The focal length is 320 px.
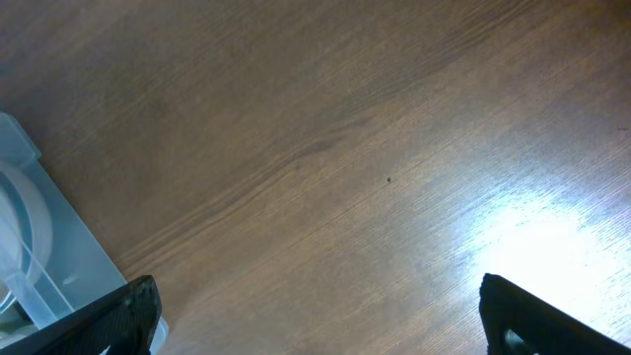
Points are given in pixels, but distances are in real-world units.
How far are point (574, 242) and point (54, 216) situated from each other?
613 millimetres

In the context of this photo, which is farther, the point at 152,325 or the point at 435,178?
the point at 435,178

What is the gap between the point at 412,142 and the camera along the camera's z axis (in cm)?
37.0

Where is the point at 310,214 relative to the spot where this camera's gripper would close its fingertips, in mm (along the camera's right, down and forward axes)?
(-3, 10, 285)

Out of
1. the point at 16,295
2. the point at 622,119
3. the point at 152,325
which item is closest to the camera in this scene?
the point at 152,325

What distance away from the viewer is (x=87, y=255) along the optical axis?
1.291ft

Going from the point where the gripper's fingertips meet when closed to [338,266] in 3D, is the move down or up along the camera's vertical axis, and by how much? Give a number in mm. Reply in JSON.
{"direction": "down", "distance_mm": 72}

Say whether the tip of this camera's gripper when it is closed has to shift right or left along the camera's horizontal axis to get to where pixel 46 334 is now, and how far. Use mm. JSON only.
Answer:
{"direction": "left", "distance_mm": 52}

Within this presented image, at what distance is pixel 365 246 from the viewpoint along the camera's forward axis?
0.378m

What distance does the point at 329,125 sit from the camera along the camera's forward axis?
0.375 metres

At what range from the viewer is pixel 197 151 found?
1.264 feet

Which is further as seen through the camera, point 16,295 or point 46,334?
point 16,295

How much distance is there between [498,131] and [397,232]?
0.163m

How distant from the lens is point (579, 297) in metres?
0.365

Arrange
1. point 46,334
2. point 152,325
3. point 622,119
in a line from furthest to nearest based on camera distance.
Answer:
1. point 622,119
2. point 152,325
3. point 46,334

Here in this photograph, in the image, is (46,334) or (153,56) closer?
(46,334)

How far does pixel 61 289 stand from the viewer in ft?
1.304

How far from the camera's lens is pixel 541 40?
0.357m

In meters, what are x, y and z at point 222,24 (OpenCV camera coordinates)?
(-0.107, -0.181, 0.378)

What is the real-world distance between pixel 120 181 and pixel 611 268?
587 millimetres

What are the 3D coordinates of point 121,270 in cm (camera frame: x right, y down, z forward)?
(-23.8, 11.7, 39.6)

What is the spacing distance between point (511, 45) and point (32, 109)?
0.581 m

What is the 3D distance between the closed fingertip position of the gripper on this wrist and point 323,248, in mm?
290

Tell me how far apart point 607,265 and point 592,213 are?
0.062m

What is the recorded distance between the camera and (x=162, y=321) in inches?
15.50

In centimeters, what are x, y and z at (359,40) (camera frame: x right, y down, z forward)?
(5.4, -15.7, 37.0)

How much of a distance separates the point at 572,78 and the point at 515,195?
0.146 meters
